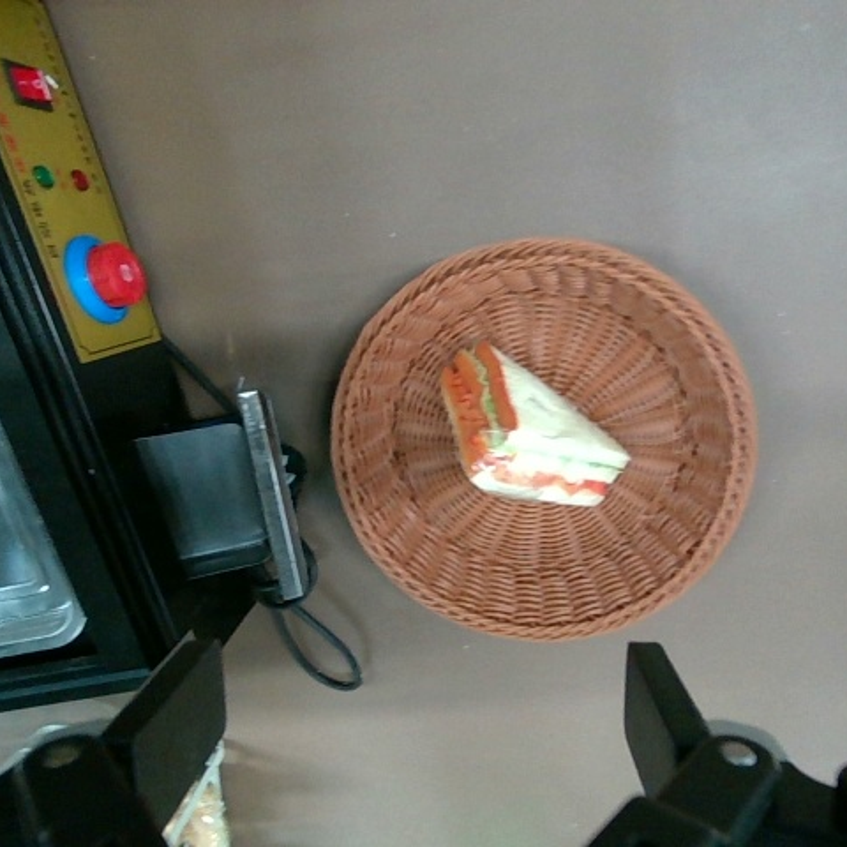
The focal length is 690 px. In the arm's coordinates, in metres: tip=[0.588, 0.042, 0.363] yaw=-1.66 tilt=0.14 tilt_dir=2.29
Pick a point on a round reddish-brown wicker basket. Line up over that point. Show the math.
Round reddish-brown wicker basket: pixel (592, 318)
Going straight down, the gripper lands at: (499, 406)
Gap right in the picture ≈ 0.059 m
Gap up in the picture ≈ 0.042 m
Picture right, in the arm's axes = (cos(yaw), sin(yaw)) = (cos(-1.66), sin(-1.66)) = (-0.089, -0.996)
Picture up, in the arm's axes = (-sin(yaw), cos(yaw)) = (0.996, -0.089)
Move = gap right · picture right + gap up · picture up = 0.059 · (-0.089, -0.996) + 0.042 · (0.996, -0.089) = (0.037, -0.063) m
Target = tip + move = (0.588, 0.042) + (0.037, -0.063) = (0.625, -0.021) m
Distance to move = √(0.037² + (-0.063)²) = 0.073 m
Lined up before the move (within 0.02 m)? 0.073 ≥ 0.02, so no
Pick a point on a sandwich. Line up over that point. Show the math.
Sandwich: pixel (530, 445)
Going straight down, the gripper lands at: (499, 406)
Gap right in the picture ≈ 0.019 m
Gap up in the picture ≈ -0.018 m
Picture right, in the arm's axes = (cos(yaw), sin(yaw)) = (cos(-1.66), sin(-1.66)) = (-0.089, -0.996)
Picture up, in the arm's axes = (-sin(yaw), cos(yaw)) = (0.996, -0.089)
Move = gap right · picture right + gap up · picture up = 0.019 · (-0.089, -0.996) + (-0.018) · (0.996, -0.089) = (-0.020, -0.017) m
Target = tip + move = (0.588, 0.042) + (-0.020, -0.017) = (0.568, 0.025) m
Distance to move = √((-0.020)² + (-0.017)²) = 0.026 m
Lined up before the move (within 0.02 m)? 0.026 ≥ 0.02, so no
